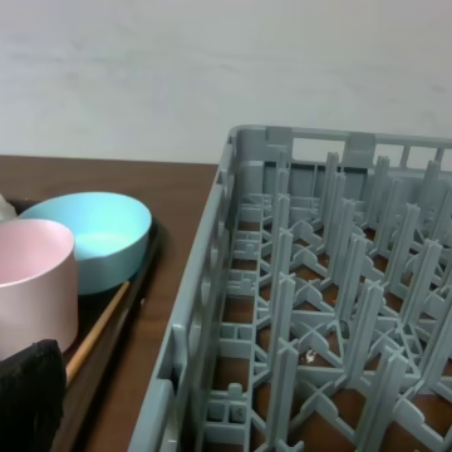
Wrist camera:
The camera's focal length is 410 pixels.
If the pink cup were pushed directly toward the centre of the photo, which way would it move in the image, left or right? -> right
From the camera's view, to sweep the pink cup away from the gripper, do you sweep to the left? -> yes
